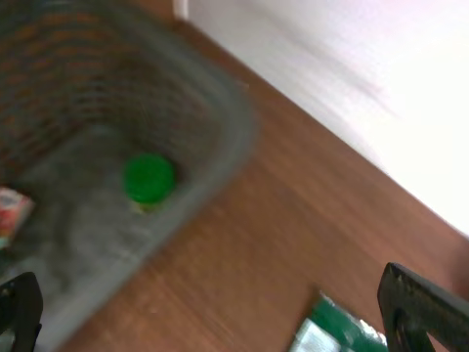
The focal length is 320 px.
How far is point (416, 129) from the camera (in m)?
0.486
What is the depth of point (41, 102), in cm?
42.7
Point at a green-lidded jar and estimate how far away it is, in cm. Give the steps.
Pixel: (149, 172)
Opposite edges: (128, 196), (169, 161)
Size in pixels = sqrt((169 - 128)^2 + (196 - 161)^2) = 54 px
Real size: about 7.2 cm
Depth = focal length * real size / size in pixels = 320 * 7.2 / 54 = 42.7 cm
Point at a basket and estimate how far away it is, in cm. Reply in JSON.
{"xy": [44, 88], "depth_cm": 41.7}
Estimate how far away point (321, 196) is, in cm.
56.8
